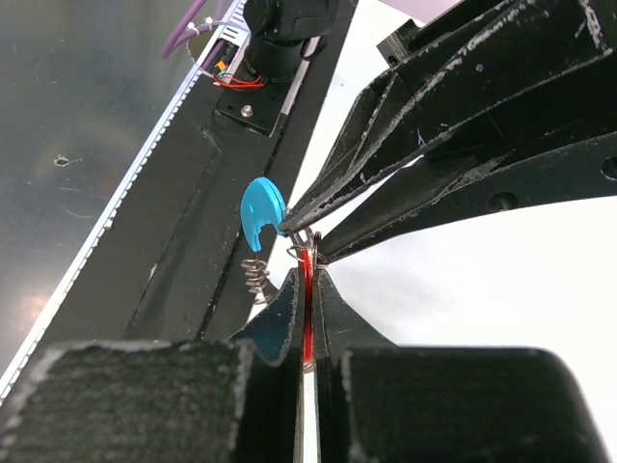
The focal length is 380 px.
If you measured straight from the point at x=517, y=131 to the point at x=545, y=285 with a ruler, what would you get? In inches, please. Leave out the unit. 17.9
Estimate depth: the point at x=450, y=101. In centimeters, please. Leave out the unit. 11.5
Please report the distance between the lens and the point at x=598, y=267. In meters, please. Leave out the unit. 0.536
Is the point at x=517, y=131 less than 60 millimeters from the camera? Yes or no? No.
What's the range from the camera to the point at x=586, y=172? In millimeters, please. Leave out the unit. 111
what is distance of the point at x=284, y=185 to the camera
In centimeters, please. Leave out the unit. 43.2
